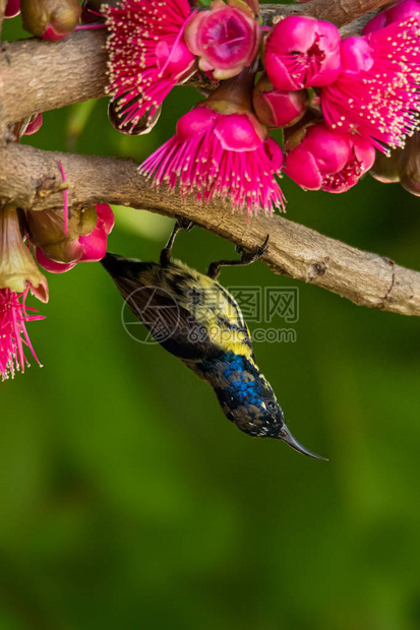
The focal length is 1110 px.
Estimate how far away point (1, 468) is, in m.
0.392
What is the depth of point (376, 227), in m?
0.391
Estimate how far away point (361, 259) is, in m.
0.310
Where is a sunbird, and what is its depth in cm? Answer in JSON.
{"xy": [204, 333], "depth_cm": 36.7}
